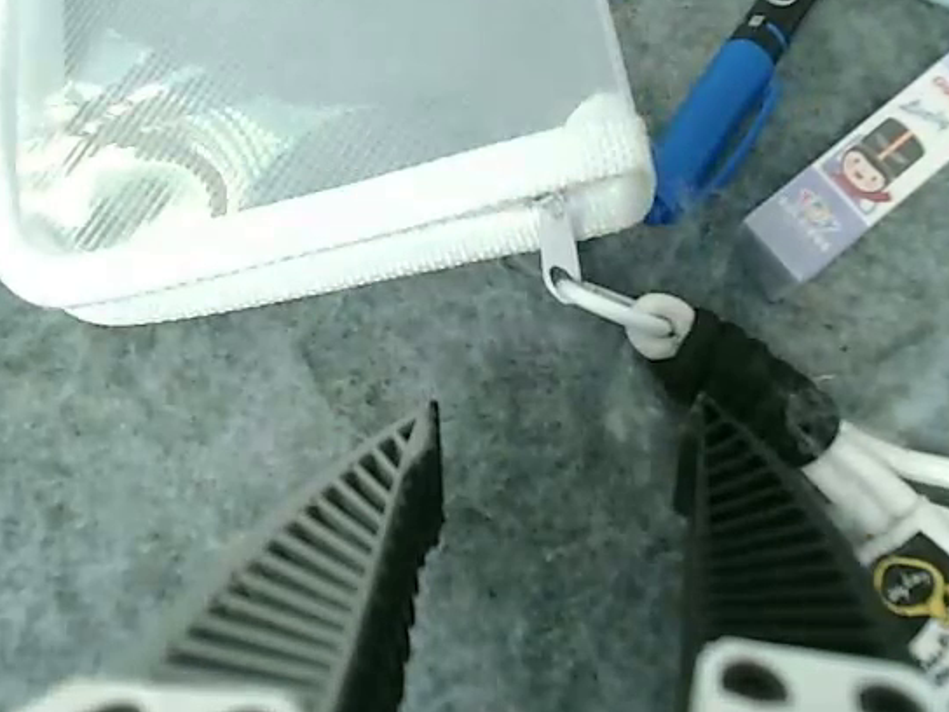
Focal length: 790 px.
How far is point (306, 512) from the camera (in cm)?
10.5
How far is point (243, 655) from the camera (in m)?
0.083
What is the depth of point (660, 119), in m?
0.173
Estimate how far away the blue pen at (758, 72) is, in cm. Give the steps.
Real span ≈ 1.5 cm
Opposite edges: (723, 49), (779, 87)
Span in pixels = √((779 - 723)² + (87 - 49)²) = 68 px
Depth = focal length × real span / span in pixels = 790 × 1.5 / 68 = 17.4 cm
